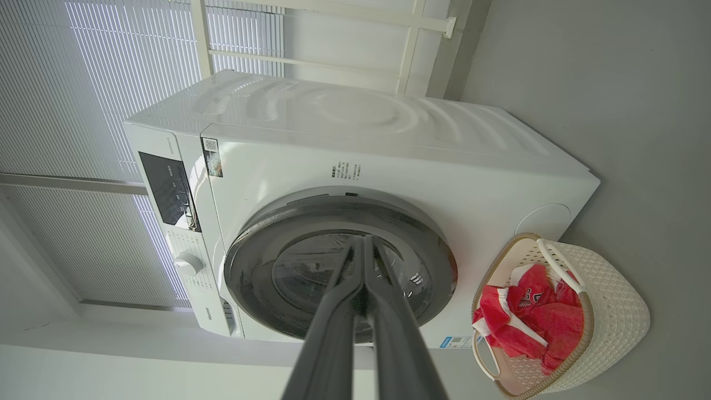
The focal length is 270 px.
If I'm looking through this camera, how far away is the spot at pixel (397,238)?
48.8 cm.
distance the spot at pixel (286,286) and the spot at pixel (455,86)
100.0 cm.
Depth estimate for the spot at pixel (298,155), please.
44.1 cm.
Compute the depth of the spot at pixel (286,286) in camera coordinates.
62.7 cm.
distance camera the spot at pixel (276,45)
122.2 cm.
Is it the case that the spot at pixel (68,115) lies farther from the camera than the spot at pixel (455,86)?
Yep.
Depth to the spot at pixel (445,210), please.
50.4 cm.
